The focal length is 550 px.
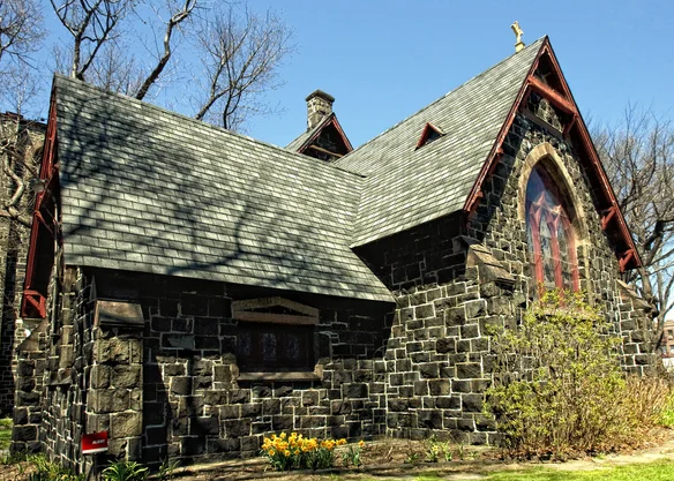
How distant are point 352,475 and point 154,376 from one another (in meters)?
3.61

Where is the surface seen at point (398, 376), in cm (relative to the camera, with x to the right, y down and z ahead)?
(133, 294, 1193)

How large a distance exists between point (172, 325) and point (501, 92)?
9.99 metres

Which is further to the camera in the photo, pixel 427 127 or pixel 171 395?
pixel 427 127

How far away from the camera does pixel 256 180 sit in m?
13.9

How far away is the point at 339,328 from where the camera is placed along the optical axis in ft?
38.7

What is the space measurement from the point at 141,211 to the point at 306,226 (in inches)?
165

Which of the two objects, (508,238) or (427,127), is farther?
(427,127)

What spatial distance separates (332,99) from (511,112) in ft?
43.5

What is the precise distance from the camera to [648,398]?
37.2 feet

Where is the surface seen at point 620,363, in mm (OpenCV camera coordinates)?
(7379, 3216, 14396)

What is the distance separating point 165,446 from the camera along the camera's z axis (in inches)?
348

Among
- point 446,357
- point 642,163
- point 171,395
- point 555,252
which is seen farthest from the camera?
point 642,163

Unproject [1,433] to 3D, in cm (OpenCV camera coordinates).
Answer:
(-972, 559, 1600)

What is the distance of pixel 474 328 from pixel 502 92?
6746mm

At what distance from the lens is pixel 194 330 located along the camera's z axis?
9.68 m

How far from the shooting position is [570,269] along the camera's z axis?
14360 mm

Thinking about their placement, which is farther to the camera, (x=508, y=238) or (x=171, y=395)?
(x=508, y=238)

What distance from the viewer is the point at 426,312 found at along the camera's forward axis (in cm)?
1164

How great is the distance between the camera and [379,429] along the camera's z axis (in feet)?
38.9

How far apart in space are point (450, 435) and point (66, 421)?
7002 mm

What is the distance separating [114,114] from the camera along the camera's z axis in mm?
12649

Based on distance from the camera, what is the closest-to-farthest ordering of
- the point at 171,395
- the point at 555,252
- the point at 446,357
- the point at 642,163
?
the point at 171,395 < the point at 446,357 < the point at 555,252 < the point at 642,163
